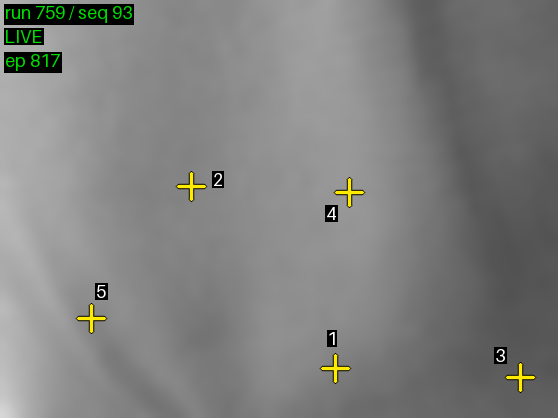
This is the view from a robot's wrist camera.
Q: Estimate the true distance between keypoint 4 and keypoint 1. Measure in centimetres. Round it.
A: 2 centimeters
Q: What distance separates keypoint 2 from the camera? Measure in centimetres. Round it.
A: 6 centimeters
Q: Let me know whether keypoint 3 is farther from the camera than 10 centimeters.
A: no
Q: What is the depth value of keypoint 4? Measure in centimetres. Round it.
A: 6 centimeters
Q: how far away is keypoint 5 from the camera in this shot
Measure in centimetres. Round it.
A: 7 centimeters
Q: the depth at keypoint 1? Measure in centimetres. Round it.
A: 6 centimeters
